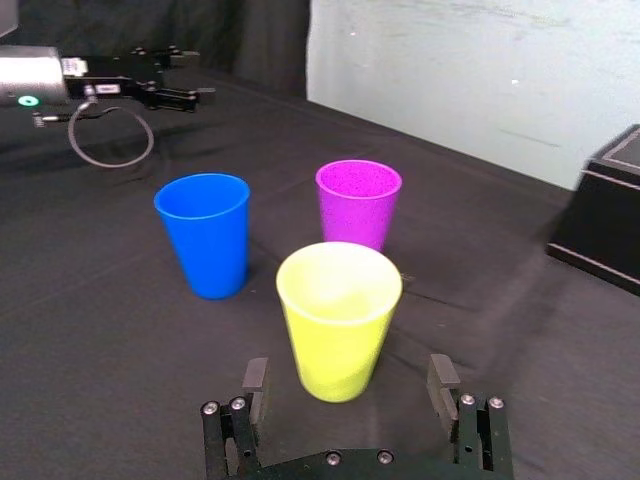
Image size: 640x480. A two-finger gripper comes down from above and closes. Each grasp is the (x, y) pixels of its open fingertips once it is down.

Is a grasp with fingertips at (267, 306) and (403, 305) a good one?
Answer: Yes

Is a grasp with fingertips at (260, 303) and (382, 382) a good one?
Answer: Yes

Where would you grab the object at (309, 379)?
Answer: [[261, 312], [413, 323]]

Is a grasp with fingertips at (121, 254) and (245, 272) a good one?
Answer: No

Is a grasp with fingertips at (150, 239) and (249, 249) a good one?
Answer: Yes

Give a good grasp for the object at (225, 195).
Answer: [[148, 238], [265, 219]]

